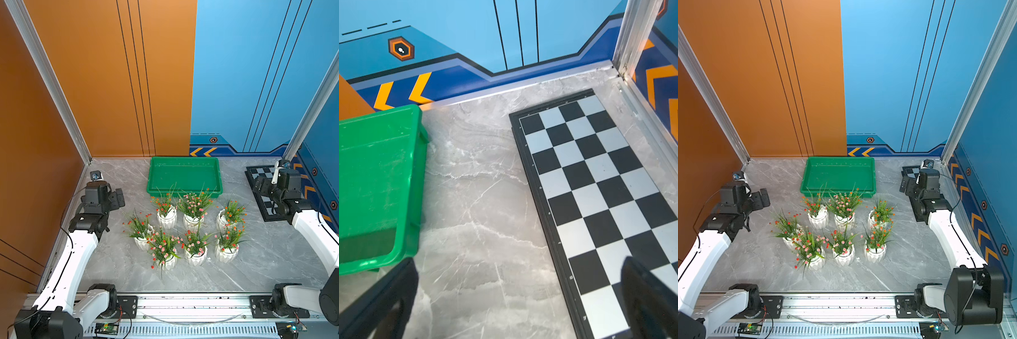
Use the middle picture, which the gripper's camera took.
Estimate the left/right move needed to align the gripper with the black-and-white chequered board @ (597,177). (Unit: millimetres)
right by 108 millimetres
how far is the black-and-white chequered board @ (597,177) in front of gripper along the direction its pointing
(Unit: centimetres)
18.2 centimetres
